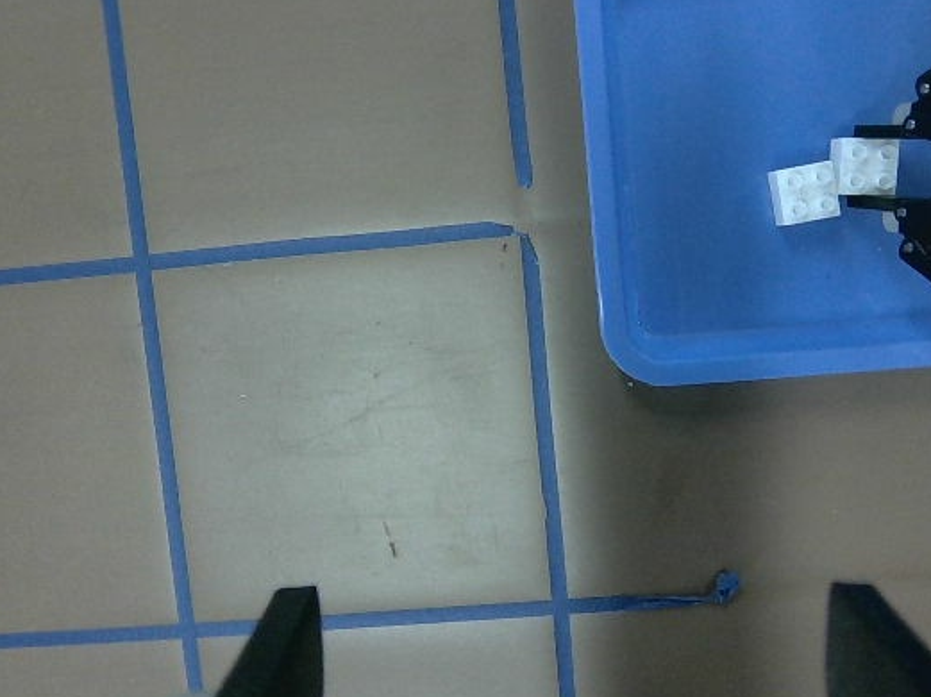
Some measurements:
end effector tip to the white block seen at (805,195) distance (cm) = 36.5
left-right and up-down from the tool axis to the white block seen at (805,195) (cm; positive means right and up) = (15.0, 7.9)
